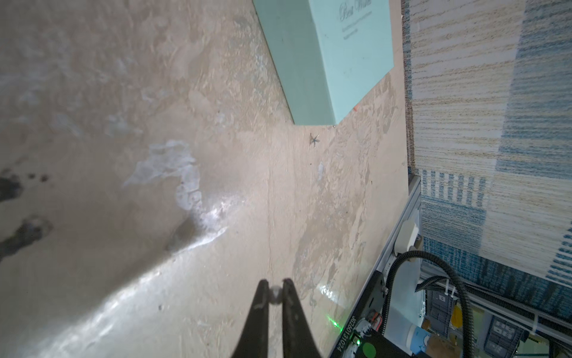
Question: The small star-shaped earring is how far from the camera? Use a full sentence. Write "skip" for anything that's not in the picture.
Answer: The small star-shaped earring sits 0.160 m from the camera.

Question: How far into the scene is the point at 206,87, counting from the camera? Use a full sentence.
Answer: The range from the camera to the point at 206,87 is 0.100 m.

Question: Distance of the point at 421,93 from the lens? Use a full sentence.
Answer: The point at 421,93 is at a depth of 0.308 m.

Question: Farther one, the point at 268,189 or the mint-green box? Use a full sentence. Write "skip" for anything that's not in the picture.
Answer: Checking the point at 268,189 against the mint-green box, the farther from the camera turns out to be the point at 268,189.

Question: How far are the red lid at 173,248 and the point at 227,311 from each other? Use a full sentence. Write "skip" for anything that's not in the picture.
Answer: skip

